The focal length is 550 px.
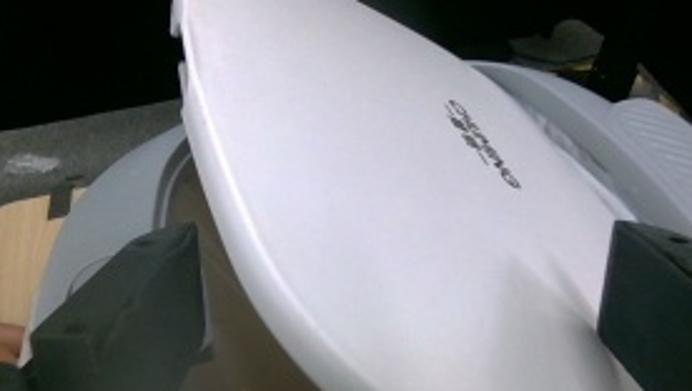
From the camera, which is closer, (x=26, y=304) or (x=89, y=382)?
(x=89, y=382)

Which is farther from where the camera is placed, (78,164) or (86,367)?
(78,164)

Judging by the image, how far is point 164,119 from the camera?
1697 mm

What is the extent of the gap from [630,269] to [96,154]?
1.708m

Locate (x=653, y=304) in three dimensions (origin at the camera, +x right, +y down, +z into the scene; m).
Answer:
(0.048, 0.017, 0.083)

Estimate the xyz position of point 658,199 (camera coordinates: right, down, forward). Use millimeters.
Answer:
(97, 1, 168)

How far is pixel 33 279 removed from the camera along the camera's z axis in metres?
0.473

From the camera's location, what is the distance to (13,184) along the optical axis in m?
1.537

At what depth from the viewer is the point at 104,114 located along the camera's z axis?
173.1cm

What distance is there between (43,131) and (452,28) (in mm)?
1264

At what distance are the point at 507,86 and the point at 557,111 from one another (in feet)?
0.080

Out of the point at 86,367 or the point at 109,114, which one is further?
the point at 109,114

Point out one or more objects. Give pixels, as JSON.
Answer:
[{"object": "lid", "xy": [387, 194]}]

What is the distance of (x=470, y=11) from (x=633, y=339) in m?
1.532

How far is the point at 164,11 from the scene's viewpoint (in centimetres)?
137.5

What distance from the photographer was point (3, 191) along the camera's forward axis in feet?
4.980

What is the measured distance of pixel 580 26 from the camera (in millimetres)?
1719

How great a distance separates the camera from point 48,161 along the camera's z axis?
1.594 meters
